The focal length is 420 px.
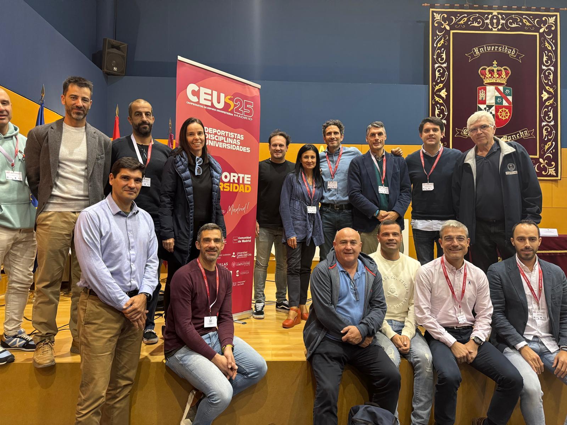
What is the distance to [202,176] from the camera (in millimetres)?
3025

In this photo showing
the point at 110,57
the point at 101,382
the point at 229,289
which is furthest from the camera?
the point at 110,57

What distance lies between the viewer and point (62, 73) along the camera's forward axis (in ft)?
17.7

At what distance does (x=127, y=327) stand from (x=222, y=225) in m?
1.05

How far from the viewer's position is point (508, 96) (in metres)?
6.69

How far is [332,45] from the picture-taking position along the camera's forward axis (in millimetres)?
7012

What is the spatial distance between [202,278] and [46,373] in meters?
1.14

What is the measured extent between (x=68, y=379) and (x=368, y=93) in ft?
18.9

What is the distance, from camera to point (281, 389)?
271 cm

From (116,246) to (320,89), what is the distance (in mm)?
5193

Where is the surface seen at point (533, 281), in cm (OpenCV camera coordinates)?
(166, 46, 279)

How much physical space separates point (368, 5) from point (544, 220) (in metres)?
4.55

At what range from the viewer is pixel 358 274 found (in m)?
2.71

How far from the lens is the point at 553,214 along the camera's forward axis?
6734 millimetres

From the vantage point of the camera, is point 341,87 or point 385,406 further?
point 341,87

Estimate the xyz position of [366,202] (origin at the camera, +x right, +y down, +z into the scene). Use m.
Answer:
(0.67, -0.08, 3.38)

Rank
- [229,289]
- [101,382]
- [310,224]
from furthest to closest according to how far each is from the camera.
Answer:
1. [310,224]
2. [229,289]
3. [101,382]

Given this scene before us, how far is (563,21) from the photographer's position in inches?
277

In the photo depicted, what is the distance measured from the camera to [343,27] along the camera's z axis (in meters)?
7.03

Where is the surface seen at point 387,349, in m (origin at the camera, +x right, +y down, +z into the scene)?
(0.66, 0.86, 2.64)

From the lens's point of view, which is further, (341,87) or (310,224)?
(341,87)

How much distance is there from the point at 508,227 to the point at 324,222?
143 centimetres

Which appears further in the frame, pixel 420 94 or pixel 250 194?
pixel 420 94
